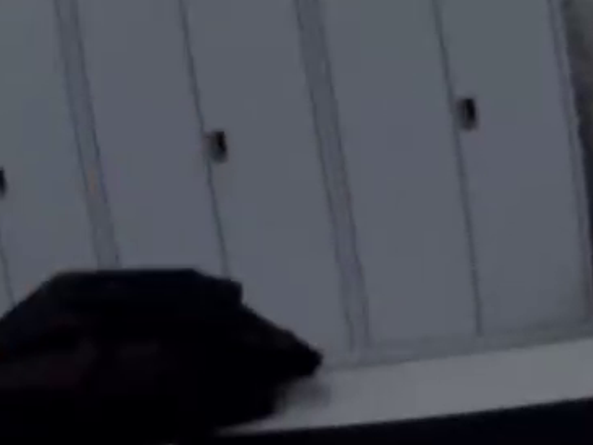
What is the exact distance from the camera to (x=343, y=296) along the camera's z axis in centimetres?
368.9

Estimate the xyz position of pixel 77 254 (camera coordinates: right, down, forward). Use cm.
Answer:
(-95.4, 13.1, 379.2)

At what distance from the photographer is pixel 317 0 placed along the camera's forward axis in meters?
3.50

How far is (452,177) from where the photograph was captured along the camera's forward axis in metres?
3.56

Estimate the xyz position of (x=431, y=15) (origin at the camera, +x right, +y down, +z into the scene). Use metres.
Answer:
(0.531, -0.831, 3.458)

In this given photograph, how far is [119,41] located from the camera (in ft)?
11.89

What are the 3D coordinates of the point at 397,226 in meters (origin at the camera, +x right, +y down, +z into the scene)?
(0.406, 0.016, 3.617)

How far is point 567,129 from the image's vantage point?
3.47m

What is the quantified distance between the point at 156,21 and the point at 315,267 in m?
1.22

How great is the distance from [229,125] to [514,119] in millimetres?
1147

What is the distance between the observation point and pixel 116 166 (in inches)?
146.07

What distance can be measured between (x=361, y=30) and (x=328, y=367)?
140.6cm

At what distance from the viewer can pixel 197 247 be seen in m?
3.72

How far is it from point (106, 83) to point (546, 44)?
5.971ft

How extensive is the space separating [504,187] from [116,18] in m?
1.75

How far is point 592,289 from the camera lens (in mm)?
3567

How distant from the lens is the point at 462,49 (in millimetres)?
3466

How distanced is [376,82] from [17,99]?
1555 mm
